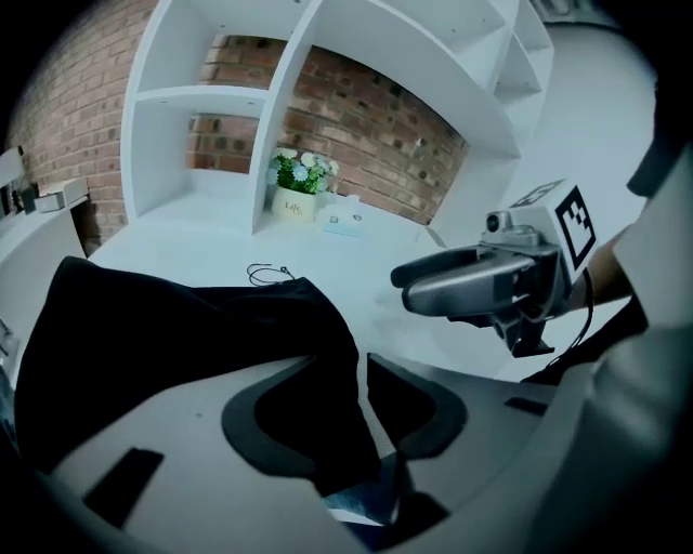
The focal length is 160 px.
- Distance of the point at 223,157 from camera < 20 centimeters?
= nope
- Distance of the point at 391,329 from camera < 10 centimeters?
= nope
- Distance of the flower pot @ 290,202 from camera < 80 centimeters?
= yep
